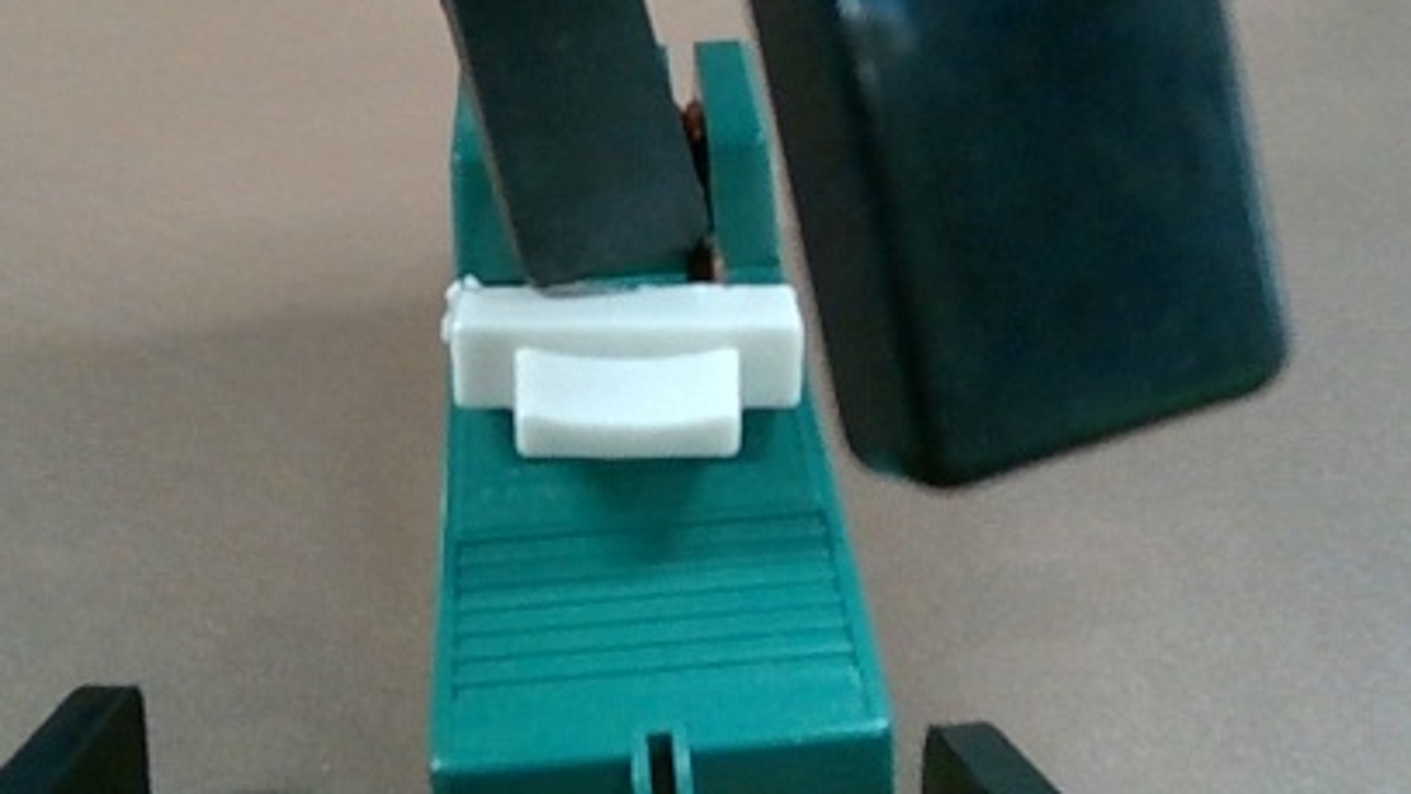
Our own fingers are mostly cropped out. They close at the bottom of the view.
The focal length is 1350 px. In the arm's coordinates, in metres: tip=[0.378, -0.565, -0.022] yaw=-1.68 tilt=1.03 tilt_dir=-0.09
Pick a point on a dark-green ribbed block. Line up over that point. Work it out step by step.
Dark-green ribbed block: at (646, 594)
Going straight down, the gripper lands at: (550, 772)
Offset right in the picture ≈ 0.013 m
Offset up in the picture ≈ -0.007 m, after correcting for the viewing angle (in raw pixels, the point is above the landing spot)
Picture right, in the arm's axes = (cos(yaw), sin(yaw)) = (cos(-1.68), sin(-1.68)) = (-0.109, -0.994)
Picture up, in the arm's axes = (-sin(yaw), cos(yaw)) = (0.994, -0.109)
Move = offset right × picture right + offset up × picture up = 0.013 × (-0.109, -0.994) + (-0.007) × (0.994, -0.109) = (-0.008, -0.012) m
New position = tip + move = (0.378, -0.565) + (-0.008, -0.012) = (0.370, -0.577) m
Distance to move = √((-0.008)² + (-0.012)²) = 0.014 m
Lined up to begin with (within 0.02 m)? 0.014 < 0.02, so yes
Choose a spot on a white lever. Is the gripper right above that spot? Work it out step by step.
White lever: at (625, 376)
Going straight down, the gripper lands at: (550, 772)
Offset right in the picture ≈ 0.012 m
Offset up in the picture ≈ 0.012 m
Picture right, in the arm's axes = (cos(yaw), sin(yaw)) = (cos(-1.68), sin(-1.68)) = (-0.109, -0.994)
Picture up, in the arm's axes = (-sin(yaw), cos(yaw)) = (0.994, -0.109)
Move = offset right × picture right + offset up × picture up = 0.012 × (-0.109, -0.994) + 0.012 × (0.994, -0.109) = (0.011, -0.013) m
New position = tip + move = (0.378, -0.565) + (0.011, -0.013) = (0.389, -0.578) m
Distance to move = √(0.011² + (-0.013)²) = 0.017 m
Lined up (within 0.02 m)? 0.017 < 0.02, so yes
